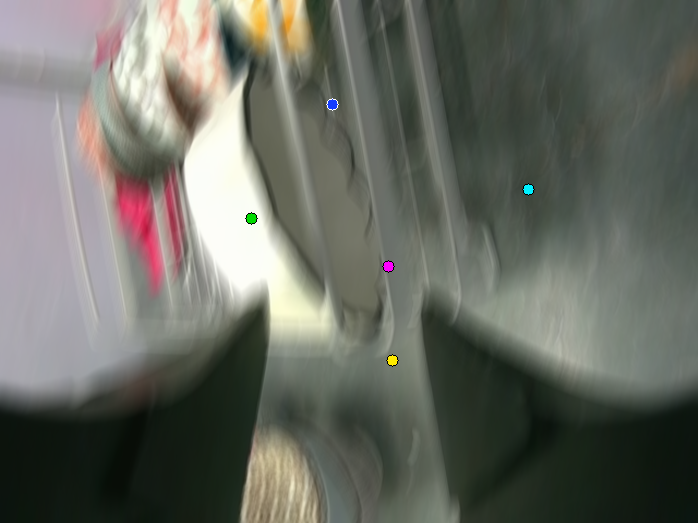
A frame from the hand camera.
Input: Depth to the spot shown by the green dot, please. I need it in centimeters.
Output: 16.1
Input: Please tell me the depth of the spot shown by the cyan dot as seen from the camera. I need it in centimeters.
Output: 24.0
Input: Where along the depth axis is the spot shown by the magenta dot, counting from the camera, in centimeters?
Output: 18.3
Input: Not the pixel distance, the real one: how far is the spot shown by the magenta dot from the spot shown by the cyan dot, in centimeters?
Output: 11.0
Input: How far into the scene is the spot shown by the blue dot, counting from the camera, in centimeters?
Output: 34.3
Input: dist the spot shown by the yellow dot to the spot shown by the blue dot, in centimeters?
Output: 21.0
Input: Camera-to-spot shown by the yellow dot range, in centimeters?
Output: 33.5
